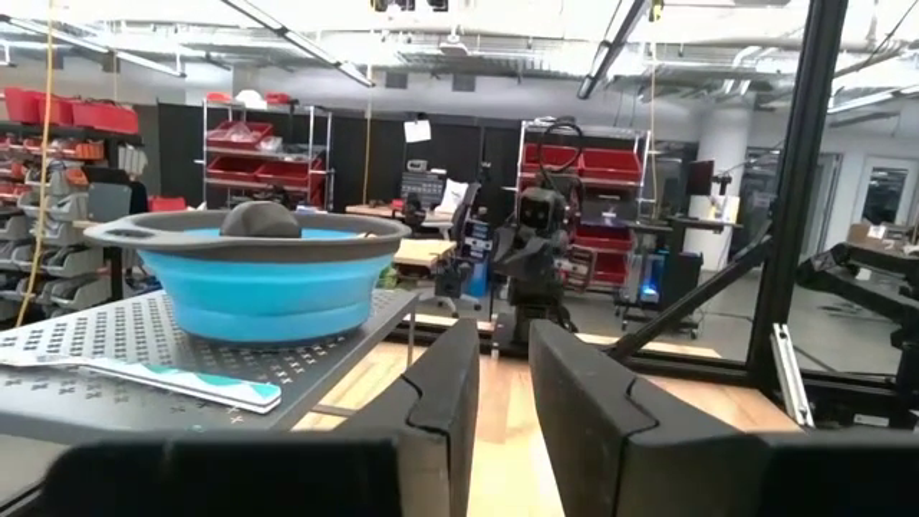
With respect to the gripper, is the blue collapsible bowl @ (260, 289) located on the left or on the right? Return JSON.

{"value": "left"}

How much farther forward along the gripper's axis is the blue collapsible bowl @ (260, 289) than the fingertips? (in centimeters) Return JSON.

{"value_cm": 15.9}

